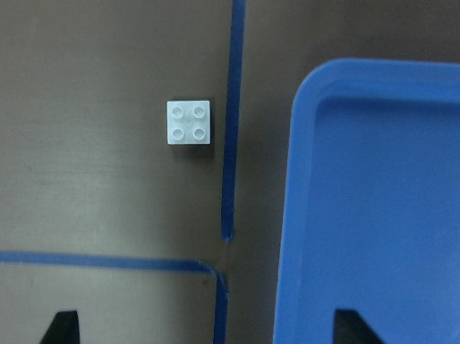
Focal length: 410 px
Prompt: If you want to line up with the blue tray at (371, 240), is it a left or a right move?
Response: Right

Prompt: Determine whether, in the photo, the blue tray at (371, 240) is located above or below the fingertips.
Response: Above

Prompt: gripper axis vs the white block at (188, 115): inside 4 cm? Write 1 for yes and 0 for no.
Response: 0

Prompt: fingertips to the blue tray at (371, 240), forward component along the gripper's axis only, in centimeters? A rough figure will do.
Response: 18 cm

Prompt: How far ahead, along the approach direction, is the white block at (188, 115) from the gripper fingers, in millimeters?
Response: 166 mm

